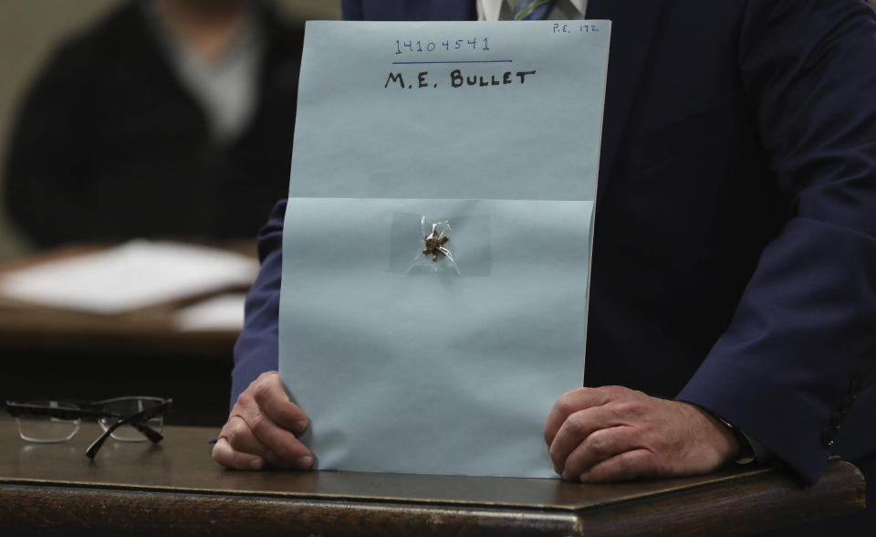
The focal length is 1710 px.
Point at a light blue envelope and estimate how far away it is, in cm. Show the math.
Pixel: (491, 258)
Opposite edges: (411, 470), (469, 25)
Apparent size = sqrt((469 - 411)^2 + (470 - 25)^2) = 449 px
Actual size ≈ 33.5 cm
Depth = focal length * actual size / apparent size = 1710 * 33.5 / 449 = 127.6 cm
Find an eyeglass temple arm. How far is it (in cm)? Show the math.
Pixel: (134, 423)
Opposite edges: (85, 450), (170, 406)
Apparent size = sqrt((170 - 85)^2 + (450 - 406)^2) = 96 px
Actual size ≈ 8.1 cm
Depth = focal length * actual size / apparent size = 1710 * 8.1 / 96 = 144.3 cm
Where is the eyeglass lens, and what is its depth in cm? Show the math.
Pixel: (47, 424)
Opposite edges: (18, 426), (78, 422)
Apparent size = sqrt((78 - 18)^2 + (426 - 422)^2) = 60 px
Actual size ≈ 5.4 cm
Depth = focal length * actual size / apparent size = 1710 * 5.4 / 60 = 153.9 cm
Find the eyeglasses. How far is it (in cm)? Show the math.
Pixel: (103, 412)
Opposite edges: (15, 419), (163, 417)
Apparent size = sqrt((163 - 15)^2 + (419 - 417)^2) = 148 px
Actual size ≈ 13.0 cm
Depth = focal length * actual size / apparent size = 1710 * 13.0 / 148 = 150.2 cm
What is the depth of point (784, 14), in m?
1.450
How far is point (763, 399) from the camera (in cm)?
128.7
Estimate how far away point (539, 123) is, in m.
1.276
